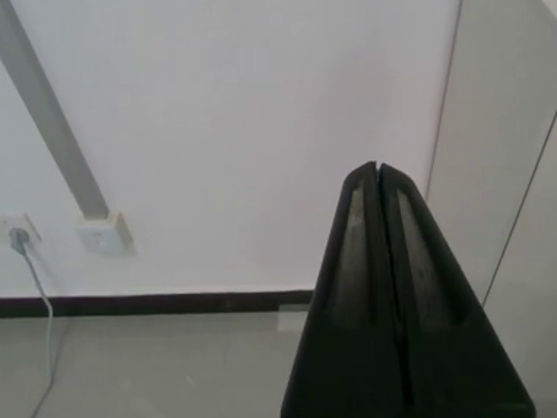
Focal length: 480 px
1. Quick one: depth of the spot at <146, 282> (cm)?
87 cm
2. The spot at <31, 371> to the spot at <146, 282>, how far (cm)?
25 cm
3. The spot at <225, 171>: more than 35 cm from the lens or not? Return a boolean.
True
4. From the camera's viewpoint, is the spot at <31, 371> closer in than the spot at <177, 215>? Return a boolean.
False
